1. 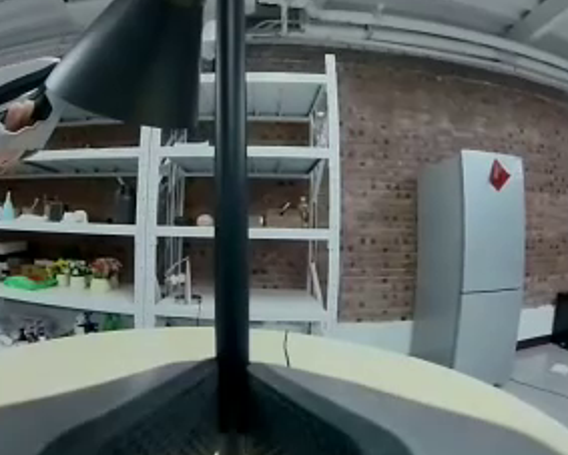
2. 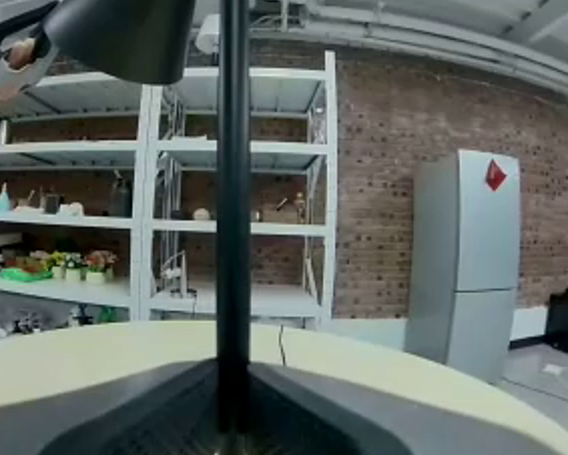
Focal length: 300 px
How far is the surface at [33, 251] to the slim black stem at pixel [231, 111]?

Roughly 2.60 m.

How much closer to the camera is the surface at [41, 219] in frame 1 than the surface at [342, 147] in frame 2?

0.74 m.

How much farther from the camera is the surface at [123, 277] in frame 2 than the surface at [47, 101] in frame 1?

1.65 m.

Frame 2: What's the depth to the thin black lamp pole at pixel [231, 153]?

Roughly 0.10 m.

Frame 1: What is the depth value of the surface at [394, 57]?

Roughly 2.27 m.

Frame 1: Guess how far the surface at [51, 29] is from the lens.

Roughly 1.96 m.

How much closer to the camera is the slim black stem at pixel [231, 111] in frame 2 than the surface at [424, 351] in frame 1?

1.89 m.

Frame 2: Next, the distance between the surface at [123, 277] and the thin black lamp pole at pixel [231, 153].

Roughly 2.07 m.

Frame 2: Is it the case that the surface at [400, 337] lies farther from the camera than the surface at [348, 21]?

Yes.

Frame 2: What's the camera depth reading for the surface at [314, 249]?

Roughly 2.13 m.

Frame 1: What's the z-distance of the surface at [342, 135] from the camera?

Roughly 2.21 m.

